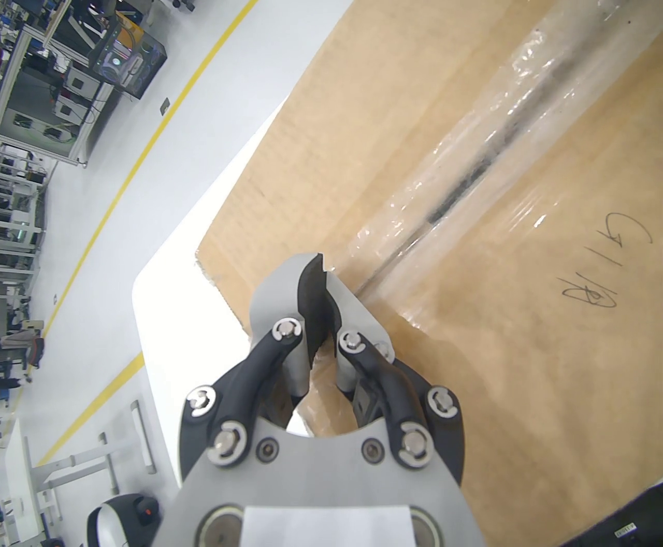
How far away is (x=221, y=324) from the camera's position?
40.6 centimetres

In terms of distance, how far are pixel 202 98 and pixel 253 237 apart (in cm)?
191.9

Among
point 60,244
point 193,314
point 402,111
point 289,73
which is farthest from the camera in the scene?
point 60,244

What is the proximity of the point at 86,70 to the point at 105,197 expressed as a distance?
1.124 metres

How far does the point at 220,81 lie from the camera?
4.836 feet

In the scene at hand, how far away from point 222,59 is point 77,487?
12.050 feet

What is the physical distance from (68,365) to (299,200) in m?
3.296

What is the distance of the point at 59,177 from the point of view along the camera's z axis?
2940mm

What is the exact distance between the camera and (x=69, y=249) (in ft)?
8.002

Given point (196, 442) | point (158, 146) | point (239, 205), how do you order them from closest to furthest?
point (196, 442), point (239, 205), point (158, 146)

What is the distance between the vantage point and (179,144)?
1605mm

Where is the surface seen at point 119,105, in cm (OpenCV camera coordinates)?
(-193.6, -161.8, 219.5)

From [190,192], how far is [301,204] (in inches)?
63.97

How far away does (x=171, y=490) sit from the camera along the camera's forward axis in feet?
4.395

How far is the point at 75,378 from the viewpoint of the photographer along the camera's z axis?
2.092 metres

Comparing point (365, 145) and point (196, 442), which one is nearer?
point (196, 442)

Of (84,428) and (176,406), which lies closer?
(176,406)

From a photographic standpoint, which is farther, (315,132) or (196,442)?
(315,132)

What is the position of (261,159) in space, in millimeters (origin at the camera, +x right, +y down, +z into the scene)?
(-42, -80, 169)

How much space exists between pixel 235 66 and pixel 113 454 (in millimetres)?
2770

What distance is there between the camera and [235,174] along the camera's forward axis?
0.418 m

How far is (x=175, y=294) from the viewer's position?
0.479 metres

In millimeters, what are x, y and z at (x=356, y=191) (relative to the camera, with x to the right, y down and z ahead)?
(19, -47, 138)
